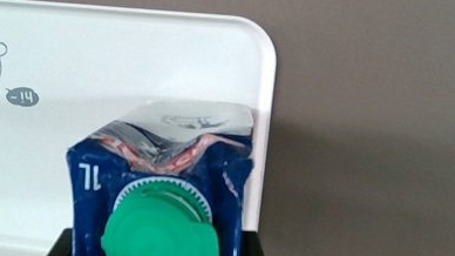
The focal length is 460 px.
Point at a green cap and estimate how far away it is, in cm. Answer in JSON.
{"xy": [160, 241], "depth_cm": 12.2}
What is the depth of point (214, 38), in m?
0.35
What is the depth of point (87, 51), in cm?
36.6
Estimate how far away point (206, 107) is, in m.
0.35
